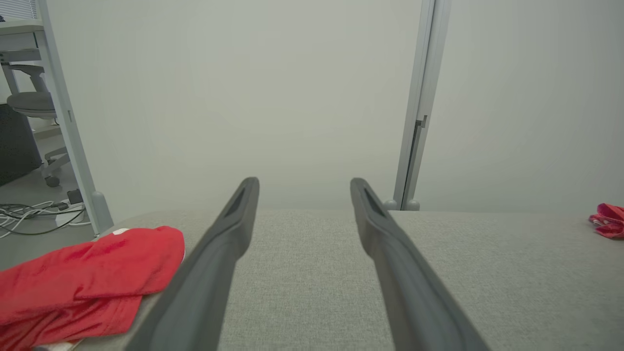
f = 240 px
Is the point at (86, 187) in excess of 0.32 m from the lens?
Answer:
Yes.
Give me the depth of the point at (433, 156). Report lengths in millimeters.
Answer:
696 mm.
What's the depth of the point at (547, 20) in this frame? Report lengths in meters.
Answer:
0.556 m.
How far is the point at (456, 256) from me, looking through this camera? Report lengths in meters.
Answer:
0.320 m.
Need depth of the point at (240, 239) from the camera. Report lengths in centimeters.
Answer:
7.8 cm.
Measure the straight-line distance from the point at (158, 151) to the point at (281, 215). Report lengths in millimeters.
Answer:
508 mm.
